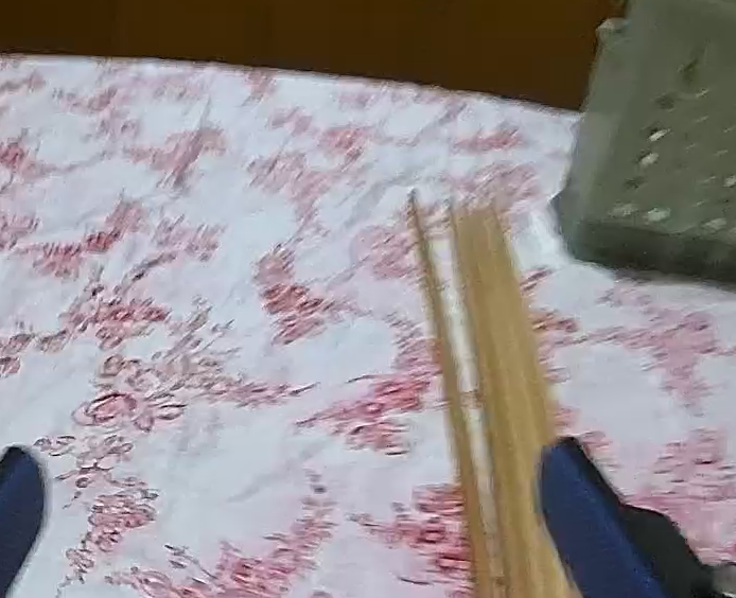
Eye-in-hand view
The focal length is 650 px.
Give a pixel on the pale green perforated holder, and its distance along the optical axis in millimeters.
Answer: column 714, row 141, 270 millimeters
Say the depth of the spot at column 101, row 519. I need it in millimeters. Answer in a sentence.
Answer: By my estimate, the spot at column 101, row 519 is 181 millimeters from the camera.
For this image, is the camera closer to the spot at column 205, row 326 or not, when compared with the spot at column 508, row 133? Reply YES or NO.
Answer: YES
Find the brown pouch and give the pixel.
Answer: I can't answer that: there isn't a brown pouch in the photo.
